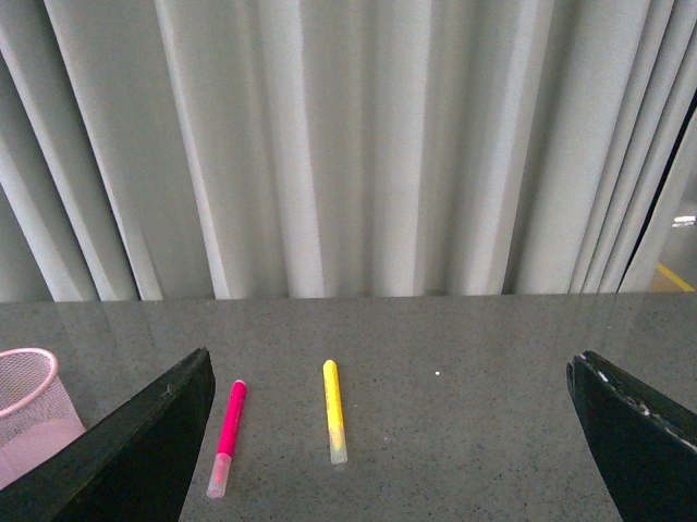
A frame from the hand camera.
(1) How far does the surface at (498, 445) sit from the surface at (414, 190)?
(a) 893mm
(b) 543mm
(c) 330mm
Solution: c
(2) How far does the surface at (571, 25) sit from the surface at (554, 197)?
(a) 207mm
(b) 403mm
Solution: a
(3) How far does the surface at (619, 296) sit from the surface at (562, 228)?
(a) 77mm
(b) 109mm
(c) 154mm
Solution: c
